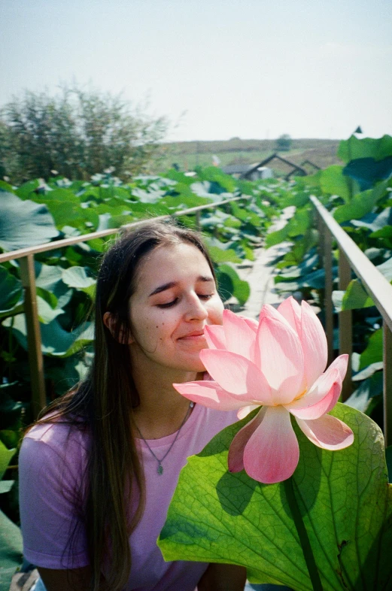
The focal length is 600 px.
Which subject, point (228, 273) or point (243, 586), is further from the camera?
point (228, 273)

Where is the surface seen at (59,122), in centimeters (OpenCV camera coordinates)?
(-385, -487, 1677)

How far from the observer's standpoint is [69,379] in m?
2.24

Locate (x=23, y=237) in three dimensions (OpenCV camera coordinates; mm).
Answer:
(-718, -243, 2486)

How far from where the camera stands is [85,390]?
4.13 ft

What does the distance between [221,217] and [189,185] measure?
4.68 ft

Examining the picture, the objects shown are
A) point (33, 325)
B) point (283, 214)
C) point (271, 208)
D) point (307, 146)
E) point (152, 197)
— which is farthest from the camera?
point (307, 146)

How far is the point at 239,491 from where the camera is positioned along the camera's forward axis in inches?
20.7

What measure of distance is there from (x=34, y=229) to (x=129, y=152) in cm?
1615

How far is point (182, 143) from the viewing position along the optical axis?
60.3 metres

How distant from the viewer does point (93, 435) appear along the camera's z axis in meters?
1.15

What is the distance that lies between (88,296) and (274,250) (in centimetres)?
675

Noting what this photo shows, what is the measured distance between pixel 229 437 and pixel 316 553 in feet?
0.48

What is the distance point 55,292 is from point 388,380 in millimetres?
1841

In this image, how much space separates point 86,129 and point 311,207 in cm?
1238

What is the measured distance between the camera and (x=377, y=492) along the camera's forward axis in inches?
20.4

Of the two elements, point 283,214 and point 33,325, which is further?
point 283,214

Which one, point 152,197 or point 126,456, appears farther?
point 152,197

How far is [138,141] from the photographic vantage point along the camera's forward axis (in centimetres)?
1831

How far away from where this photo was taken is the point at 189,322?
89 centimetres

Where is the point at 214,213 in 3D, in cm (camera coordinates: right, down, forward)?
(21, -91, 663)

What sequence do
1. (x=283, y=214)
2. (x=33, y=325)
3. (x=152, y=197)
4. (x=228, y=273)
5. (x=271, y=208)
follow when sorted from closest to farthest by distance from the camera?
(x=33, y=325) < (x=228, y=273) < (x=152, y=197) < (x=271, y=208) < (x=283, y=214)

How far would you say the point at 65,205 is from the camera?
3006 millimetres
